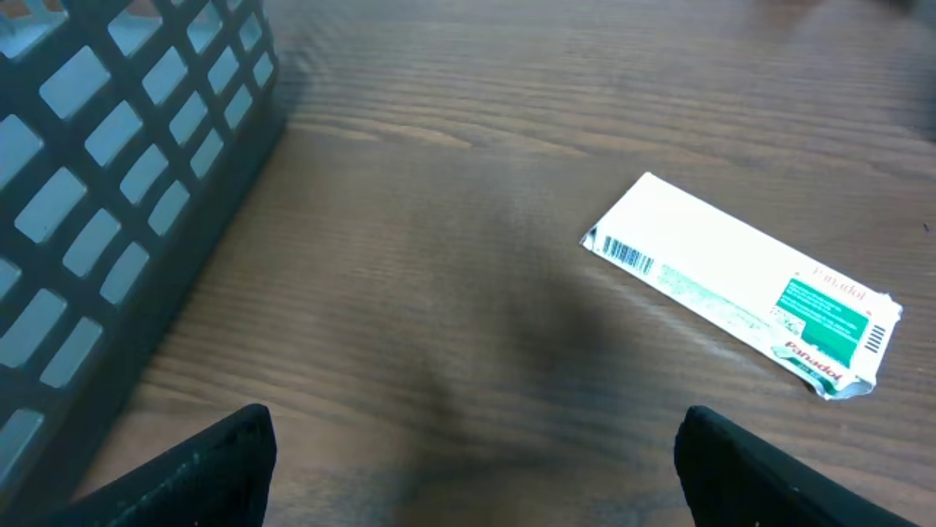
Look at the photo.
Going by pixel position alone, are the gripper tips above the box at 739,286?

No.

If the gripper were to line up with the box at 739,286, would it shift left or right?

Right.

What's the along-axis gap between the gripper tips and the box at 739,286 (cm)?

Approx. 11.6 centimeters.

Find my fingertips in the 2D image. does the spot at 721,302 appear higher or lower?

Higher.

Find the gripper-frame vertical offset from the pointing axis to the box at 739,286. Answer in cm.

Down 3.0 centimeters.

